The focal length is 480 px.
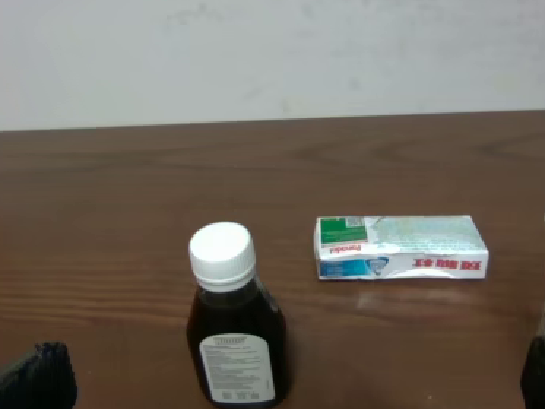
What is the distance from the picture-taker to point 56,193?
50.2 centimetres

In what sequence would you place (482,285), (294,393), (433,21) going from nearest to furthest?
1. (294,393)
2. (482,285)
3. (433,21)

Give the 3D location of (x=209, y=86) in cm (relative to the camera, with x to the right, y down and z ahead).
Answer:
(-7.8, -14.7, 59.1)

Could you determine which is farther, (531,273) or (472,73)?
(472,73)

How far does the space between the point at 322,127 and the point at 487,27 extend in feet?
0.710

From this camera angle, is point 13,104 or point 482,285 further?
point 13,104

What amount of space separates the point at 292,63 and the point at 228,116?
0.108 meters

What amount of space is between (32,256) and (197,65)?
0.293 m

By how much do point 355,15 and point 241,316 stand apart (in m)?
0.410

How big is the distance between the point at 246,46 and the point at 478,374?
1.409ft

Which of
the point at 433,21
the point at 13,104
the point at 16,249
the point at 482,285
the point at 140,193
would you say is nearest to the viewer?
the point at 482,285

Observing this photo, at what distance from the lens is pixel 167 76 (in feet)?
1.934

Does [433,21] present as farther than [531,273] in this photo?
Yes

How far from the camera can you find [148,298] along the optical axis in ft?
1.169

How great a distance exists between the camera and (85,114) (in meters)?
0.631

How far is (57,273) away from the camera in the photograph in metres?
0.392

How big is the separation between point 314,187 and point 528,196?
0.639ft

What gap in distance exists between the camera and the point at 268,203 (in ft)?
1.469

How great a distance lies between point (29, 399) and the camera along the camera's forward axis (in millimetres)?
83

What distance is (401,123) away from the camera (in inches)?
22.37

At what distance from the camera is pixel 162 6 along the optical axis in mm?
542

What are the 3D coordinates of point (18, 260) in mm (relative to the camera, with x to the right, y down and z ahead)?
(-217, 48, 410)

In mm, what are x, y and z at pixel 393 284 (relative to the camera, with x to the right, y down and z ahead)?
(89, 58, 345)
